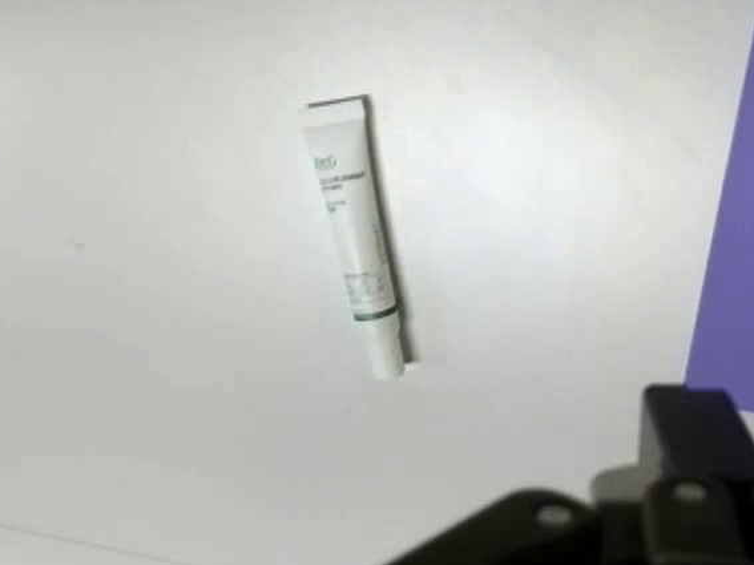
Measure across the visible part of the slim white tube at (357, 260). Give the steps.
Real span ≈ 14.3 cm
Opposite edges: (332, 101), (376, 378)
Span in pixels = √((376 − 332)² + (378 − 101)²) = 280 px
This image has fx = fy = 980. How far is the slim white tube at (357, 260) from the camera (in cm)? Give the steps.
Depth = focal length × real span / span in pixels = 980 × 14.3 / 280 = 50.0 cm
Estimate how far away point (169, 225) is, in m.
0.533
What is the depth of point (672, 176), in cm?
46.4
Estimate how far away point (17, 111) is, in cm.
52.7
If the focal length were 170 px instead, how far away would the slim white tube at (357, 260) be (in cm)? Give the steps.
Depth = focal length × real span / span in pixels = 170 × 14.3 / 280 = 8.7 cm
